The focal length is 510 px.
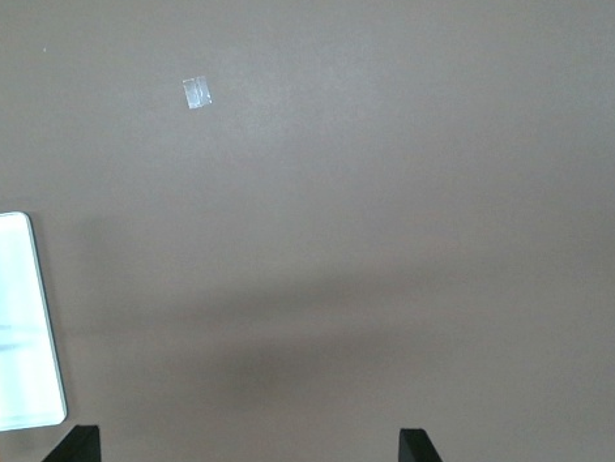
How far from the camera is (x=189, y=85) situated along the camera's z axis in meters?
0.524

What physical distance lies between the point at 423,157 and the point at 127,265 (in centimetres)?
33.8

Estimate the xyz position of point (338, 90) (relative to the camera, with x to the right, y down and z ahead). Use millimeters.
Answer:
(32, -146, 534)

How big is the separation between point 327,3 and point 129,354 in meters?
0.429

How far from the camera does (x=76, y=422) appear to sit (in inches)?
21.70

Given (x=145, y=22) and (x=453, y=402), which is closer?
(x=145, y=22)

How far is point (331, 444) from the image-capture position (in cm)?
57.2

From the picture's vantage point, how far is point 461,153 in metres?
0.548

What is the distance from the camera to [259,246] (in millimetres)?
545

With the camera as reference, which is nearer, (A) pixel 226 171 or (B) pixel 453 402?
(A) pixel 226 171

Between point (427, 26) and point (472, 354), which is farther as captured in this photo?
point (472, 354)

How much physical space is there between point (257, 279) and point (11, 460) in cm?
35.4

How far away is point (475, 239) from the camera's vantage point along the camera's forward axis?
0.558 m

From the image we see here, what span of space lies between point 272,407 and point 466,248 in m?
0.279

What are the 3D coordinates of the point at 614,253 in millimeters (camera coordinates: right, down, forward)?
(337, 26, 569)

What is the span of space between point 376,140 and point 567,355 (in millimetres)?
325

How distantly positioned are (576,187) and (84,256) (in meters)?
0.537

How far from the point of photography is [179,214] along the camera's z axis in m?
0.536

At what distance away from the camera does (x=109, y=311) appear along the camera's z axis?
21.32 inches

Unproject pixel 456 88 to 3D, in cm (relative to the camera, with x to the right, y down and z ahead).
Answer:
(15.5, -14.9, 54.1)

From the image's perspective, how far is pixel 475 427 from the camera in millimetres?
580
